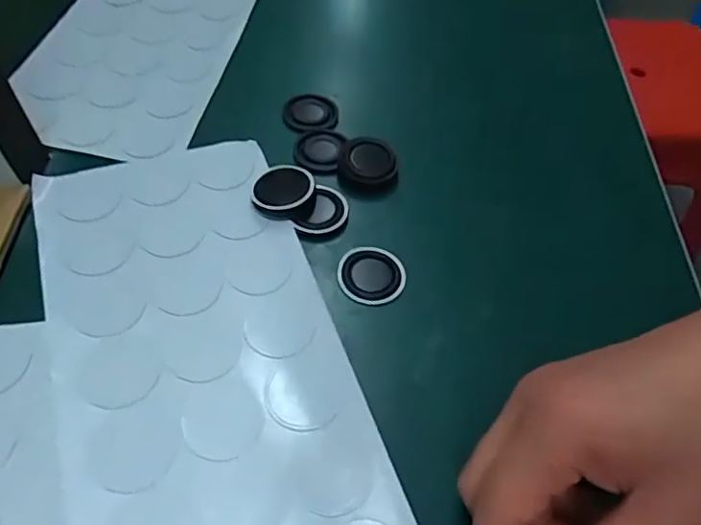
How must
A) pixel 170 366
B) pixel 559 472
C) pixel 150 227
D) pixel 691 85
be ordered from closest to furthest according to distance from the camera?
1. pixel 559 472
2. pixel 170 366
3. pixel 150 227
4. pixel 691 85

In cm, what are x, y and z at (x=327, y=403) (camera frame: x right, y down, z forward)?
(-1.1, 6.9, 28.5)

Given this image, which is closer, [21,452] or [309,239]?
[21,452]

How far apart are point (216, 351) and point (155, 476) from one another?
67 mm

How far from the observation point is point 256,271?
334 millimetres

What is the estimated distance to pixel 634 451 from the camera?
204mm

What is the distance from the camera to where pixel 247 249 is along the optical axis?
34.3cm

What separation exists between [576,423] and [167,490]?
0.176 meters

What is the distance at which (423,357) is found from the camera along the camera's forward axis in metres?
0.309

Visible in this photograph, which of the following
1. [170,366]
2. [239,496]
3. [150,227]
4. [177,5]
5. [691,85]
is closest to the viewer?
[239,496]

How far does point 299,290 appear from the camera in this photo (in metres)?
0.327

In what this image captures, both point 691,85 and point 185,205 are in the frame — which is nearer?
point 185,205

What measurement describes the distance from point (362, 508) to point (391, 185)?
0.203m

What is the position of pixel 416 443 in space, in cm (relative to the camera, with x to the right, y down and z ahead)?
(3.1, 8.5, 27.3)

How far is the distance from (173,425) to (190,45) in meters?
0.308

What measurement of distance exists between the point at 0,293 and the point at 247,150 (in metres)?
0.166

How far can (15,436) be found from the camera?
0.889 ft

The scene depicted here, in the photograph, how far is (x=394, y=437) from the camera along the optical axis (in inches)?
10.86

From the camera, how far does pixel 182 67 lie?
434mm

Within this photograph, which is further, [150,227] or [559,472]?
[150,227]

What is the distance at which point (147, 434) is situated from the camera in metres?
0.273

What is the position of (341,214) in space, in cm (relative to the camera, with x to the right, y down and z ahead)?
(-0.5, -3.0, 35.8)

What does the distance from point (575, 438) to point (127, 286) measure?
238 mm
